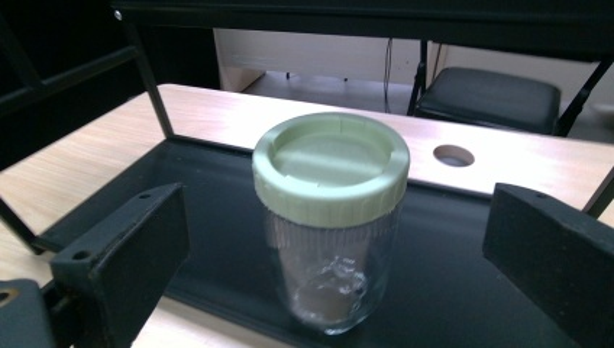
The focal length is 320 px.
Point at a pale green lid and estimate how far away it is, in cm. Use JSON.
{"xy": [330, 163], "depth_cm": 16.3}
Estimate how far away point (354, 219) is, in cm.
13.7
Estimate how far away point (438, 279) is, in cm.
25.2
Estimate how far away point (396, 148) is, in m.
0.15
